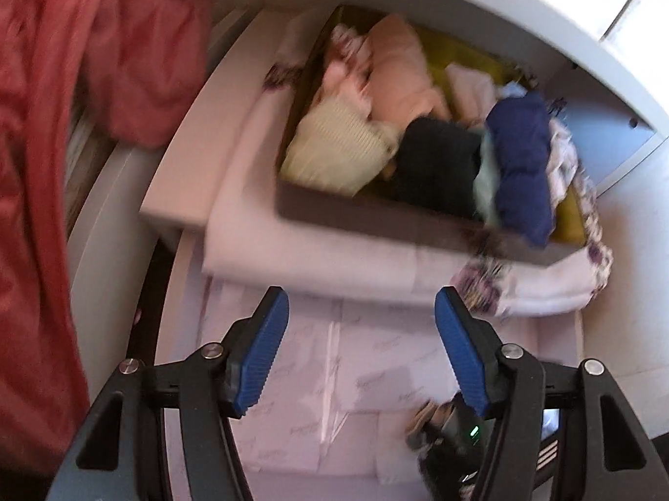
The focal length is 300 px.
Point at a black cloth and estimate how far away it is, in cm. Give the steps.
Position in the image: (439, 155)
Edges: (395, 156), (476, 174)
Size in pixels = sqrt((476 - 395)**2 + (174 - 156)**2) = 83 px
Actual size ~ 5.9 cm
Distance from the camera = focal length * actual size / size in pixels = 300 * 5.9 / 83 = 21.3 cm
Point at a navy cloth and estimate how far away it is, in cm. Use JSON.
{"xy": [518, 122], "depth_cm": 21.3}
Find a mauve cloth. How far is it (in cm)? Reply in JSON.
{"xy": [154, 8], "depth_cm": 14.6}
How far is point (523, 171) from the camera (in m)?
0.207
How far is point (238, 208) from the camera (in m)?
0.201
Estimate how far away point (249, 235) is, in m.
0.198
